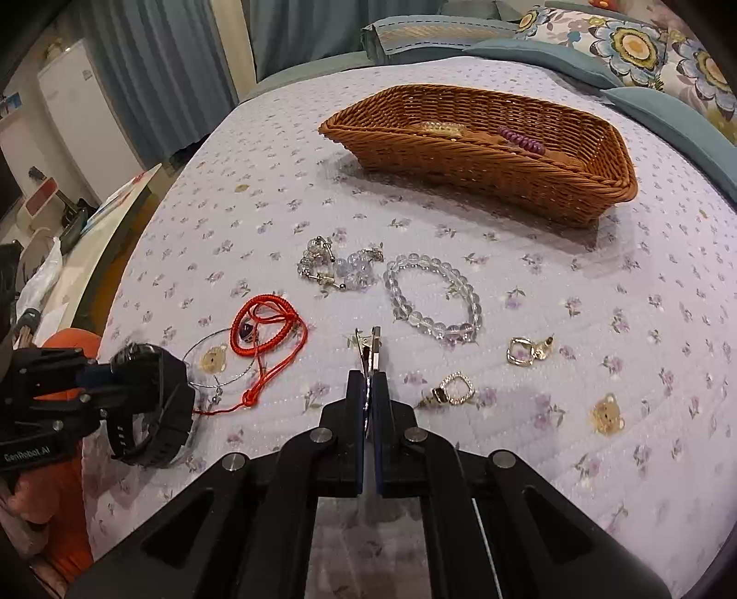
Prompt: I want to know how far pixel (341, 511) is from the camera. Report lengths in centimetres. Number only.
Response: 9.8

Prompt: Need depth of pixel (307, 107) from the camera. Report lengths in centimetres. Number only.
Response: 49.1

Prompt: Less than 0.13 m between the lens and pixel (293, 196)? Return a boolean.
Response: false

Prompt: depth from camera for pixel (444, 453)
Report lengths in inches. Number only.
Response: 2.8

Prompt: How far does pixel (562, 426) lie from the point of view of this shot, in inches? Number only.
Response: 4.1

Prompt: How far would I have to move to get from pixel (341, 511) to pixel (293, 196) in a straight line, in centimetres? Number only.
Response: 25.9

